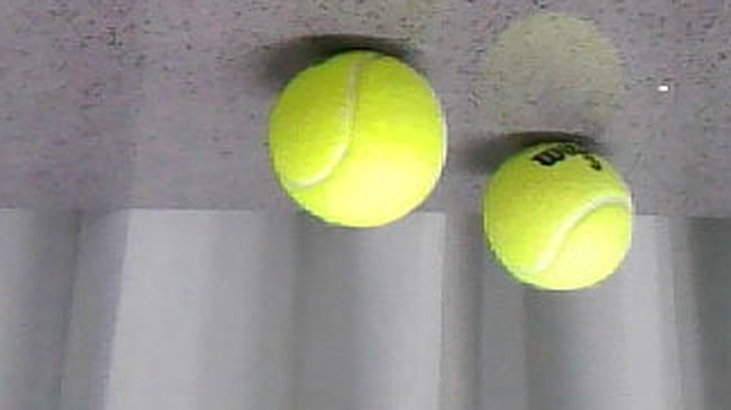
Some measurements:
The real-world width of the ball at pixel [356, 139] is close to 6.6 cm.
